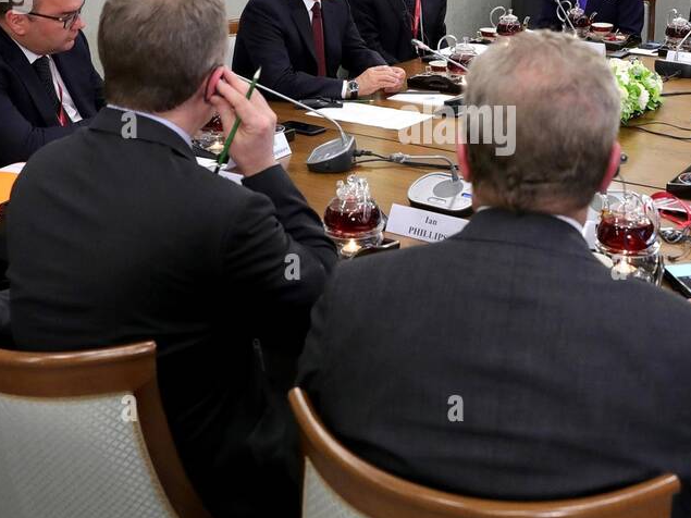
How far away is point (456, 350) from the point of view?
1024 mm

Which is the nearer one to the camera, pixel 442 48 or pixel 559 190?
pixel 559 190

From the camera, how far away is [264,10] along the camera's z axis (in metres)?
3.53

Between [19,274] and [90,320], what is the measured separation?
0.13 metres

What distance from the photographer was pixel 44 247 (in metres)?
1.43

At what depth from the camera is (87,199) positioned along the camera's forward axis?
1.42 metres

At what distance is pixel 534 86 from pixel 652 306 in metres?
0.30

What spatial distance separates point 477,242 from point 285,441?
1.99ft

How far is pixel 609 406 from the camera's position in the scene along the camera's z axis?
0.99m

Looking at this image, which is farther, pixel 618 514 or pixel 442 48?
pixel 442 48

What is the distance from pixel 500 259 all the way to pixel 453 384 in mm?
143

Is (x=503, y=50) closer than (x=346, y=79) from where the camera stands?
Yes

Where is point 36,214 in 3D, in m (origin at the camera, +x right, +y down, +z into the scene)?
(-0.43, -0.07, 1.45)

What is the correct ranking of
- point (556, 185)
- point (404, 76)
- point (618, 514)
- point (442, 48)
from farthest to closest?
point (442, 48) > point (404, 76) > point (556, 185) > point (618, 514)

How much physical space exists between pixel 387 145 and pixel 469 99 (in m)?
1.43

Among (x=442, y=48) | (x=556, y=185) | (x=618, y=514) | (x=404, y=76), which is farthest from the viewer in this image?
(x=442, y=48)

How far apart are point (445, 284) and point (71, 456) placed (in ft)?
1.81

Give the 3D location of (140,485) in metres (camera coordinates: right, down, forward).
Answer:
(-0.26, 0.29, 1.34)

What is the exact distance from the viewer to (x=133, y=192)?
55.4 inches

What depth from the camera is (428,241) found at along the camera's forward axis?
1971 mm

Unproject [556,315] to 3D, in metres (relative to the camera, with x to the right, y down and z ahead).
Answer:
(0.22, 0.06, 1.01)

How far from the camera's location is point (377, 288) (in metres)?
1.09

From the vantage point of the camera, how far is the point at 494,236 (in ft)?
3.55
